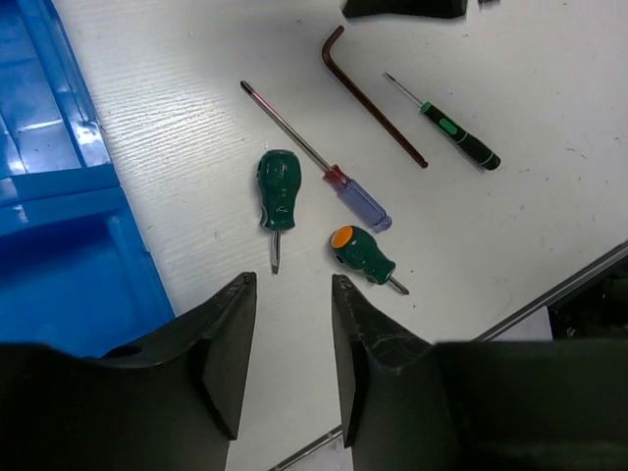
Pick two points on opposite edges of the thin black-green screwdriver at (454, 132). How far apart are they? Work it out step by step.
True size ≈ 14.7 cm
Edge pixels: (383, 73), (496, 167)
Size in pixels = √((496 - 383)² + (167 - 73)²) = 147 px
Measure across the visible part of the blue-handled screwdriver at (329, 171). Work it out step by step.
True size ≈ 17.2 cm
Edge pixels: (240, 82), (387, 229)
Size in pixels = √((387 - 240)² + (229 - 82)²) = 208 px
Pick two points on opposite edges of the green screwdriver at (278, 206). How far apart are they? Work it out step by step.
True size ≈ 9.3 cm
Edge pixels: (278, 150), (278, 266)
Size in pixels = 266 - 150 = 116 px
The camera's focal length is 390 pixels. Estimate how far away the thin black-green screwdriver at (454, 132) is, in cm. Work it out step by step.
Depth = focal length × true size / size in pixels = 390 × 14.7 / 147 = 39.0 cm
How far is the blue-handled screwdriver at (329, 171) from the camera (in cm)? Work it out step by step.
Depth = focal length × true size / size in pixels = 390 × 17.2 / 208 = 32.2 cm
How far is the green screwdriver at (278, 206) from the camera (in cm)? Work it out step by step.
Depth = focal length × true size / size in pixels = 390 × 9.3 / 116 = 31.3 cm
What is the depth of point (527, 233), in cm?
42.5
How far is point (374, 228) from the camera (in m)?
0.350
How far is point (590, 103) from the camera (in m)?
0.453
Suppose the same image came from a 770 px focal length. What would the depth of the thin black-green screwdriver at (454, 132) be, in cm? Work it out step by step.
Depth = focal length × true size / size in pixels = 770 × 14.7 / 147 = 77.0 cm
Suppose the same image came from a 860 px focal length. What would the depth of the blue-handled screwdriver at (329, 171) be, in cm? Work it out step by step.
Depth = focal length × true size / size in pixels = 860 × 17.2 / 208 = 71.1 cm
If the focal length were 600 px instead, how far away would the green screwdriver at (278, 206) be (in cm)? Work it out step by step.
Depth = focal length × true size / size in pixels = 600 × 9.3 / 116 = 48.1 cm
